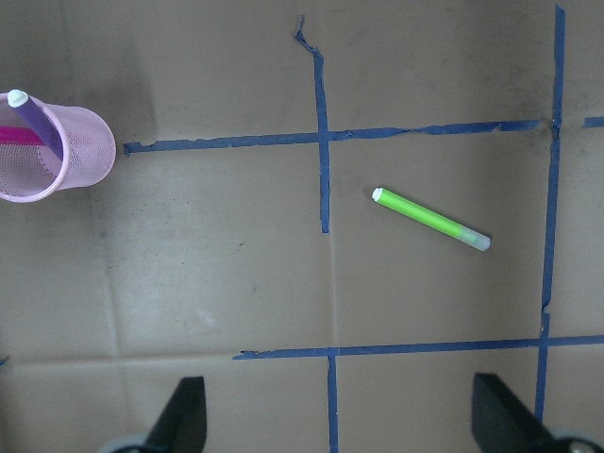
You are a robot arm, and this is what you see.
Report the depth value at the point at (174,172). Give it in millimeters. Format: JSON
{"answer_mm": 459}
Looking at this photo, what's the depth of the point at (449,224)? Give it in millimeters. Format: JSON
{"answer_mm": 451}
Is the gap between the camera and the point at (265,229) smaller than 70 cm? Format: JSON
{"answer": true}
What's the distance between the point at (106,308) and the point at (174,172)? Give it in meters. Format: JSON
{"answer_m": 0.174}
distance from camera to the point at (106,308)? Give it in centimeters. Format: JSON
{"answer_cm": 48.8}
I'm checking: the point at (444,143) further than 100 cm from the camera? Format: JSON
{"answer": false}
